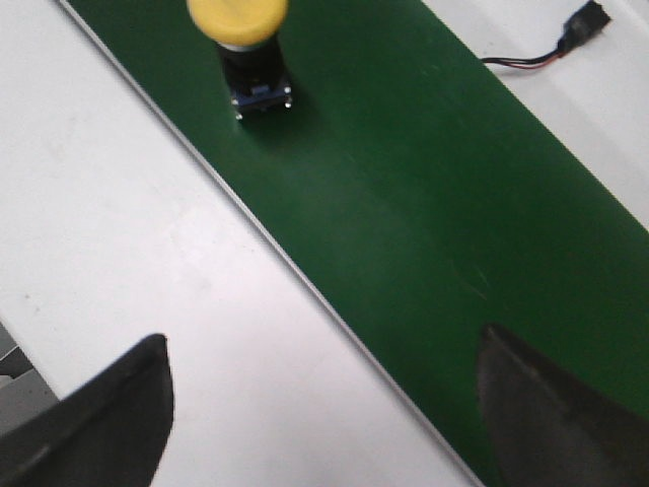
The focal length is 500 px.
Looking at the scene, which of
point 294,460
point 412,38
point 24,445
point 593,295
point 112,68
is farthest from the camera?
point 112,68

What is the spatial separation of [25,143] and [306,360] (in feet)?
0.74

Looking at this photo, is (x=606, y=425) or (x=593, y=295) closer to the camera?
(x=606, y=425)

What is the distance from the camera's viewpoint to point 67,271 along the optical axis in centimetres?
31.0

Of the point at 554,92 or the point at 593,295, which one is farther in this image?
the point at 554,92

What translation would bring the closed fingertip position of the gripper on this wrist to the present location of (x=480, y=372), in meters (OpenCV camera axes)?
(0.033, 0.000, -0.004)

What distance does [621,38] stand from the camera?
354 millimetres

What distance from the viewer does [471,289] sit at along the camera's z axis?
24.7 centimetres

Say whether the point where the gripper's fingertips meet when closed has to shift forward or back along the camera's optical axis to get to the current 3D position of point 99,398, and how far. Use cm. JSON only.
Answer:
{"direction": "back", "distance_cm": 3.3}

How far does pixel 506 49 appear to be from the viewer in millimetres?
348

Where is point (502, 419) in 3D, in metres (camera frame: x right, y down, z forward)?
(0.036, 0.038, 0.101)

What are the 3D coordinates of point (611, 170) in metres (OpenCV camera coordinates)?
(0.193, -0.040, 0.335)

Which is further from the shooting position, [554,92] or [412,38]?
[554,92]

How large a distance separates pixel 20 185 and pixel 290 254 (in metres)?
0.19

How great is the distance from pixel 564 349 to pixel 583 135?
0.17 meters

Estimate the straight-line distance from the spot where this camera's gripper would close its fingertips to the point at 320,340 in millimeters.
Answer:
195

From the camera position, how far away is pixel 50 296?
30.7cm

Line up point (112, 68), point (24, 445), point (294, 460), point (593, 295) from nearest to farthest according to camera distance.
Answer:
1. point (24, 445)
2. point (593, 295)
3. point (294, 460)
4. point (112, 68)

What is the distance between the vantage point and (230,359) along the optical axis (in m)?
0.30

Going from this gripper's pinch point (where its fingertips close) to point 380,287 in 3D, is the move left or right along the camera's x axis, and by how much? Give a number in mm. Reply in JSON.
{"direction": "right", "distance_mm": 26}

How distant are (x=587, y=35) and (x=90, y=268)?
361 millimetres

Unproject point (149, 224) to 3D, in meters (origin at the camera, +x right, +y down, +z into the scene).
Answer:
(-0.109, -0.004, 0.318)

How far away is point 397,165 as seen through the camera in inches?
10.19

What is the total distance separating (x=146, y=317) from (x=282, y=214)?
12.0 centimetres

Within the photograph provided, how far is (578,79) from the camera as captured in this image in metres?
0.35

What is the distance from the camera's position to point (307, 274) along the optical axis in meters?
0.25
